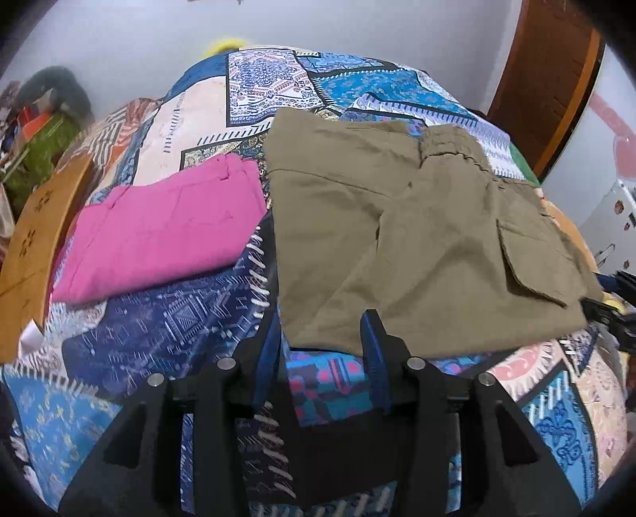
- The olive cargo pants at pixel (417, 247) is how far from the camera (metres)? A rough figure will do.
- About 0.13 metres.
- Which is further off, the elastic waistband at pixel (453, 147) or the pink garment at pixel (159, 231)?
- It would be the pink garment.
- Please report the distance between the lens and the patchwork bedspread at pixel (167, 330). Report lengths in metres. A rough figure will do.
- I'd estimate 0.13 metres.
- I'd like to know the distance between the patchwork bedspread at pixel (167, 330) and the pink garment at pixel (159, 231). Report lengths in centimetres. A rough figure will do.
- Around 11 centimetres, point to point.
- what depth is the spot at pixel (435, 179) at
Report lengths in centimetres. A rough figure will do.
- Somewhere near 15 centimetres.
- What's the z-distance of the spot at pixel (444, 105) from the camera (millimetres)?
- I'd estimate 317 millimetres.
